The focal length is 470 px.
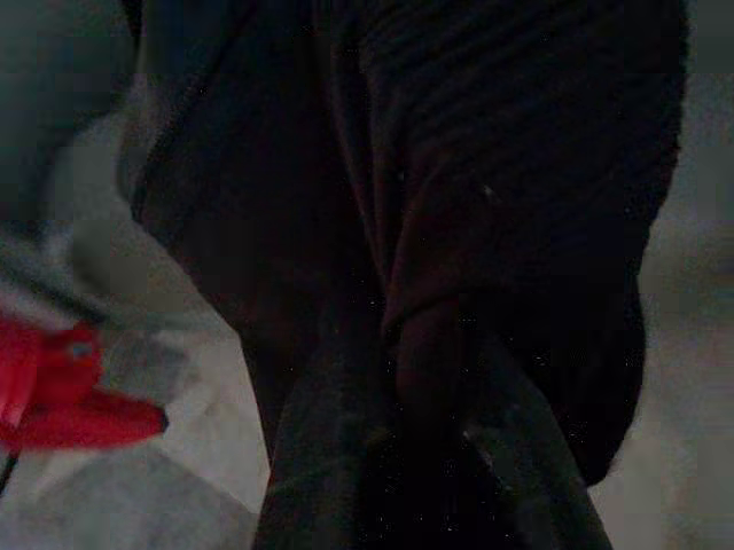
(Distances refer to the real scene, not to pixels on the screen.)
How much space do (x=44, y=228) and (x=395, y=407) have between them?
642 mm

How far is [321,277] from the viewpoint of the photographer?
92mm

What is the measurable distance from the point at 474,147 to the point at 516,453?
0.125 feet

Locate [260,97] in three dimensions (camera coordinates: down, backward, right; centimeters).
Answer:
(-3.1, -8.1, -1.9)

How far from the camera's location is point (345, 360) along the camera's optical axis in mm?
65

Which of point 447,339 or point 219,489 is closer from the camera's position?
point 447,339

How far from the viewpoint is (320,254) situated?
9.0cm

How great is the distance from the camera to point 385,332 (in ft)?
0.220

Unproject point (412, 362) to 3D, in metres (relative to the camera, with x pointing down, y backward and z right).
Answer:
(0.012, -0.062, 0.006)

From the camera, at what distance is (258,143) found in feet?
0.280

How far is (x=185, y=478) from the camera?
0.813 m

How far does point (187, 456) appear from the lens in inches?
32.70

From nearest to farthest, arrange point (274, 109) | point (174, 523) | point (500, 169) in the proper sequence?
1. point (500, 169)
2. point (274, 109)
3. point (174, 523)

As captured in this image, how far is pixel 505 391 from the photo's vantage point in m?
0.061

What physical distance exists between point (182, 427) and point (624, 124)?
0.937m

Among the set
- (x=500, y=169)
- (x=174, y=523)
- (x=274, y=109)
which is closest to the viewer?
(x=500, y=169)

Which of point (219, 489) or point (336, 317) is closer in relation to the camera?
point (336, 317)

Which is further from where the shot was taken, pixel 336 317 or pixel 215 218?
pixel 215 218

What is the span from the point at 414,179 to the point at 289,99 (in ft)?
0.110

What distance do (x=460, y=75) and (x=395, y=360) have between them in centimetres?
3.8

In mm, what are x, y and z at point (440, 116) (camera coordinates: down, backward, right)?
(-20, -57, 9)

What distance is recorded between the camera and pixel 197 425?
855 millimetres

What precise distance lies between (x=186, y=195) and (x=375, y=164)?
0.049m
